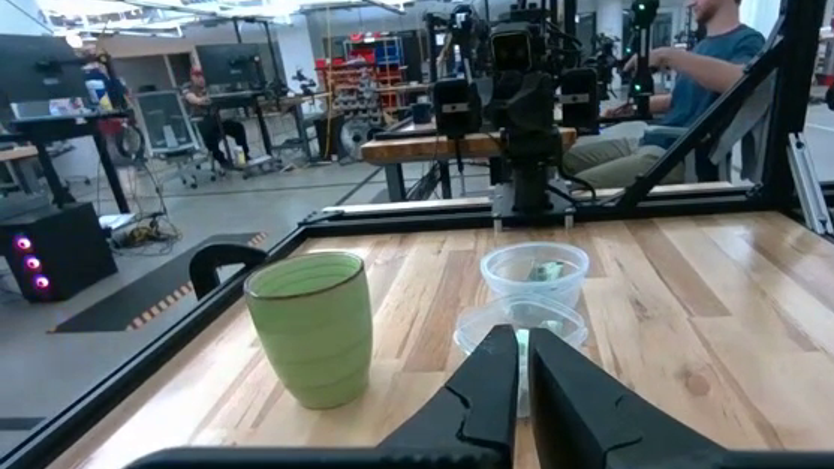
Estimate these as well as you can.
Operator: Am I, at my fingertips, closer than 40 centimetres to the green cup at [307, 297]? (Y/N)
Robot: Y
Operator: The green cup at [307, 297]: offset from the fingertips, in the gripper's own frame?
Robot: left by 12.9 centimetres, down by 7.4 centimetres, forward by 20.4 centimetres
